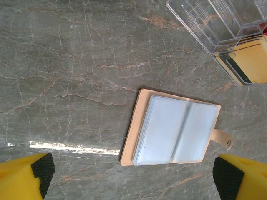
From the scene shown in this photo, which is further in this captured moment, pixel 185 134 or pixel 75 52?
pixel 185 134

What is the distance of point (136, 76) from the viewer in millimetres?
193

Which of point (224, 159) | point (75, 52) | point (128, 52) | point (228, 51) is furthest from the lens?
point (228, 51)

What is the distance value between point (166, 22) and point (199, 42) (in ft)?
0.195

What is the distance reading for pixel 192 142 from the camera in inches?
10.04

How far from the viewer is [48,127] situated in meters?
0.167

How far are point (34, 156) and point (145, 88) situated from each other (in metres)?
0.145

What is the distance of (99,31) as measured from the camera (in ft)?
0.535

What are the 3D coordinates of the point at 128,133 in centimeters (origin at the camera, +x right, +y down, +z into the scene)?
(-0.4, 4.2, 20.8)

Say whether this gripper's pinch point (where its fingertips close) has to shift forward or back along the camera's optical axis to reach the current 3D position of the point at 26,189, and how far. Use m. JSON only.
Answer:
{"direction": "back", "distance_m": 0.021}

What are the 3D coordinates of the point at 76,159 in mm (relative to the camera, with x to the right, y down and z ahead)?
(-64, 69, 190)

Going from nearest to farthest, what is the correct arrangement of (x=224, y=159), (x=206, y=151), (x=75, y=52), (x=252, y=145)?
(x=224, y=159) → (x=75, y=52) → (x=206, y=151) → (x=252, y=145)

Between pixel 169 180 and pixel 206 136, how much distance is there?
3.74 inches

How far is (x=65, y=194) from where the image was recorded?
0.196 m

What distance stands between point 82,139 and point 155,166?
4.88 inches

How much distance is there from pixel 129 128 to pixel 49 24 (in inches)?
5.49

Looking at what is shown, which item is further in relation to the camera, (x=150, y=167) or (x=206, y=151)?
(x=206, y=151)

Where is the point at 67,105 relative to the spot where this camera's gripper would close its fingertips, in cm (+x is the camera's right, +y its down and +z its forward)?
(-6.7, -3.0, 7.6)

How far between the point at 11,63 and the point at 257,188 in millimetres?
183

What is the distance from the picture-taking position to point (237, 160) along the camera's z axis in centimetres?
8.0

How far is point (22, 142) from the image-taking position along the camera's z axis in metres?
0.161

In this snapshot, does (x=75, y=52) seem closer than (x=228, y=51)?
Yes

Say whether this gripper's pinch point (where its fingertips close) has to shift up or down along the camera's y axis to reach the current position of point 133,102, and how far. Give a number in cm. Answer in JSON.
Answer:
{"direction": "up", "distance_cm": 3.2}

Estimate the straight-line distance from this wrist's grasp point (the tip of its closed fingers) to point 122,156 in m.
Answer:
0.126

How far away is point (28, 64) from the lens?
0.146 m

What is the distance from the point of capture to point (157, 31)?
0.189 m

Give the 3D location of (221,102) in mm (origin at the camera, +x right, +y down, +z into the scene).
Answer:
(150, 5, 273)
